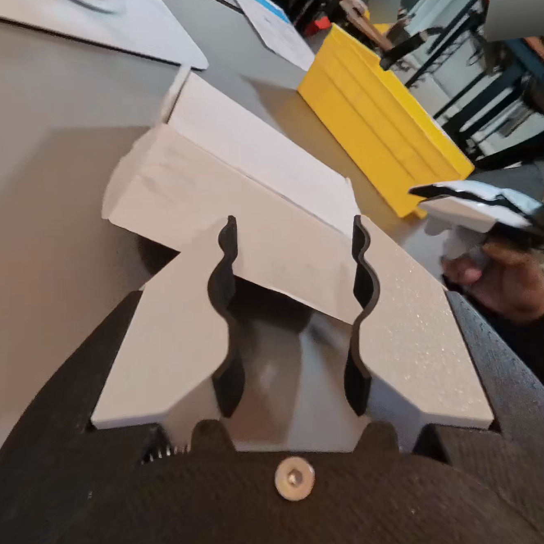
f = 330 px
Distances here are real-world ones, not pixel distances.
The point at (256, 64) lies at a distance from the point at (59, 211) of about 16.0 inches.
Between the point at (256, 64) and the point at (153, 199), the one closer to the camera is the point at (153, 199).
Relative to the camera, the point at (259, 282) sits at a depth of 6.2 inches.
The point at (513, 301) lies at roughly 13.4 inches from the camera.
